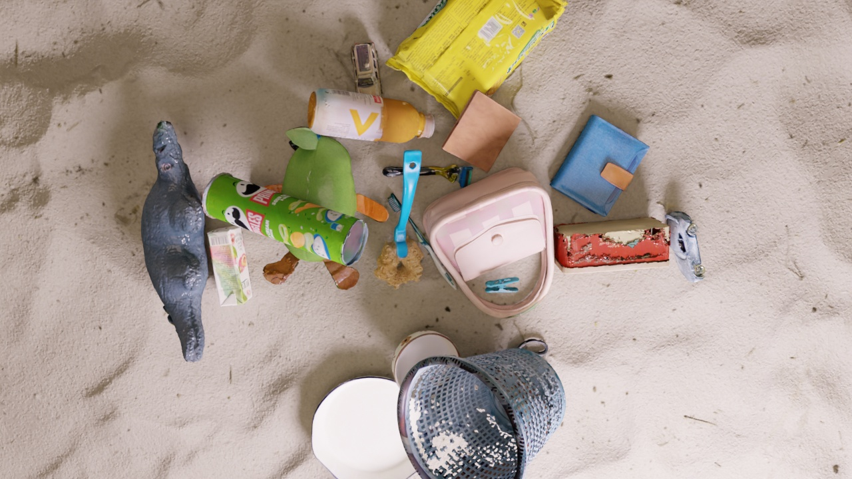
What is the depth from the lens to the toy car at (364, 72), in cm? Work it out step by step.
Edge pixels: (363, 43), (370, 94)
Real size parallel to the image plane ≈ 8.0 cm
Size in the image = √((370 − 363)² + (94 − 43)²) = 51 px
Focal length ≈ 610 px
Distance from the camera = focal length × real size / size in the image = 610 × 8.0 / 51 = 95.7 cm
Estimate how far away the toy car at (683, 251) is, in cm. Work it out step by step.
Edge pixels: (678, 211), (692, 282)
Real size parallel to the image plane ≈ 11.7 cm
Size in the image = √((692 − 678)² + (282 − 211)²) = 72 px
Distance from the camera = focal length × real size / size in the image = 610 × 11.7 / 72 = 99.1 cm
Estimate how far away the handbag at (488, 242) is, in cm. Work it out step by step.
Edge pixels: (472, 183), (532, 306)
Real size parallel to the image plane ≈ 21.9 cm
Size in the image = √((532 − 472)² + (306 − 183)²) = 137 px
Distance from the camera = focal length × real size / size in the image = 610 × 21.9 / 137 = 97.5 cm
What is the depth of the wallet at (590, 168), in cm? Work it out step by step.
Edge pixels: (621, 129), (577, 203)
Real size parallel to the image plane ≈ 13.6 cm
Size in the image = √((621 − 577)² + (203 − 129)²) = 86 px
Distance from the camera = focal length × real size / size in the image = 610 × 13.6 / 86 = 96.5 cm
